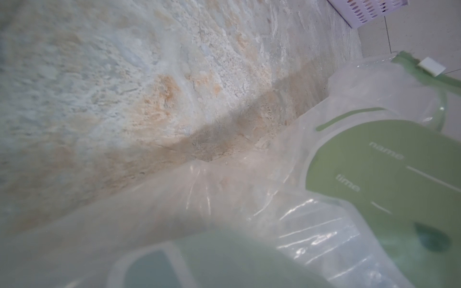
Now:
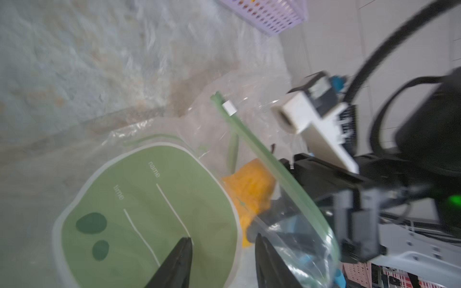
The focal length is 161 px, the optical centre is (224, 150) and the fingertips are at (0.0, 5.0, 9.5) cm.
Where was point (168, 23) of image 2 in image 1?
[286, 8]
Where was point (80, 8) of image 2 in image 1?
out of view
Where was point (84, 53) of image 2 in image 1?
[231, 37]
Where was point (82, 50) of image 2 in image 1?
[230, 34]
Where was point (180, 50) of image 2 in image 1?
[294, 39]
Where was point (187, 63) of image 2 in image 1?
[299, 53]
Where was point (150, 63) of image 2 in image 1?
[275, 51]
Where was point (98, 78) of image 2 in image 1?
[242, 65]
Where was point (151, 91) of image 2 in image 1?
[276, 83]
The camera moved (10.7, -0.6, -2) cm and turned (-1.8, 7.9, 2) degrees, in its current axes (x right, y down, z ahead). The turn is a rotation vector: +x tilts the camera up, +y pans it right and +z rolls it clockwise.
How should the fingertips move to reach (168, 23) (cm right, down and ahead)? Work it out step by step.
Match in image 1: (286, 8)
Lens distortion: small
Corrected for the turn = (286, 8) rotated by (1.8, -7.9, -2) degrees = (258, 3)
Parallax in x = 258 - 168 = 90 px
Pixels from centre = 258 - 224 = 34 px
Depth = (focal length · move right - pixels from centre · move ahead) / parallax = (161 · 10.7 - 34 · (-2)) / 90 = (1722.7 - (-68)) / 90 = 1790.7 / 90 = 19.9 cm
Right of the camera ≈ -6.9 cm
Down from the camera ≈ -14.8 cm
From the fingertips = (right, down, depth) - fingertips = (-6.9, -14.8, 19.9) - (0.0, 5.0, 9.5) = (-6.9, -19.8, 10.4) cm
Between the fingers? no
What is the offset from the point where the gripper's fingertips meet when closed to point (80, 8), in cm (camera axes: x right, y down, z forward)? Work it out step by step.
Match in image 1: out of view, so can't triangulate
Depth ≈ 13.9 cm
Right of the camera ≈ -12.5 cm
Down from the camera ≈ -11.5 cm
From the fingertips = (right, down, depth) - fingertips = (-12.5, -11.5, 13.9) - (0.0, 5.0, 9.5) = (-12.5, -16.5, 4.4) cm
Between the fingers? no
